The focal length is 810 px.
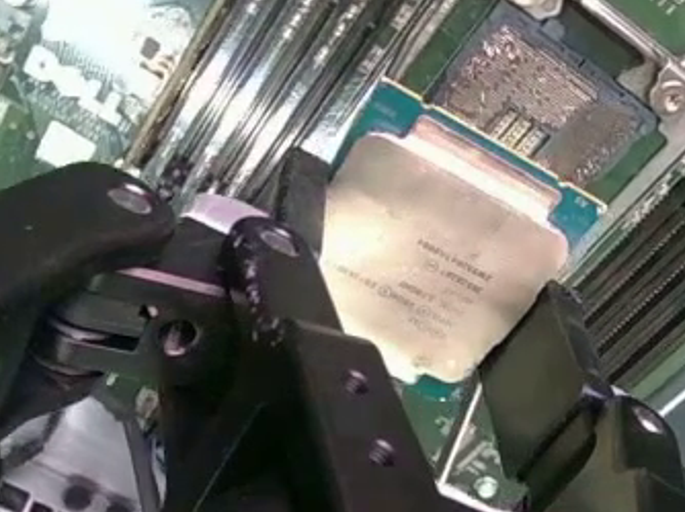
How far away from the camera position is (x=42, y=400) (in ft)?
0.317

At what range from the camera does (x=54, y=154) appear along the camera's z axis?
22.3cm

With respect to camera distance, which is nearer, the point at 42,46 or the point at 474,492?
the point at 42,46

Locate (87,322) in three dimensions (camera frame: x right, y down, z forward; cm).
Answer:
(-3.2, 0.8, 10.1)

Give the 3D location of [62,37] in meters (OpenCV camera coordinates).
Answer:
(-0.070, -0.054, 0.207)

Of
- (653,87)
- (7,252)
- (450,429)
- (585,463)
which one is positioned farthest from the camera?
(450,429)

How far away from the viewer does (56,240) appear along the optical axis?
0.299 ft

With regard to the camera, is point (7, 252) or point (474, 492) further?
point (474, 492)

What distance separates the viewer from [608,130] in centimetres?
20.7

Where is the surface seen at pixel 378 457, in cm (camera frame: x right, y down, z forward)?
(0.4, 2.0, 7.8)

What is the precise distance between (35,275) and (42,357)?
0.017 metres

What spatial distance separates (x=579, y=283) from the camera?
232mm

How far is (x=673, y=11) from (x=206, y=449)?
15.9 cm

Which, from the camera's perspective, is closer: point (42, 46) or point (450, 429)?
point (42, 46)

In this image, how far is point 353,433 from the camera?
78 mm

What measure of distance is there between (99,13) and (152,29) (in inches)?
0.52

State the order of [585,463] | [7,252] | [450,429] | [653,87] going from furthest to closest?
1. [450,429]
2. [653,87]
3. [585,463]
4. [7,252]

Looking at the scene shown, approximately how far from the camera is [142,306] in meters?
0.103

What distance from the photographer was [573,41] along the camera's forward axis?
0.198 metres

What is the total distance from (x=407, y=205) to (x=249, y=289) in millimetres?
46

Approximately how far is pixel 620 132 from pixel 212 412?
0.145m

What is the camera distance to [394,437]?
80 mm

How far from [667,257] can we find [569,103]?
55 mm
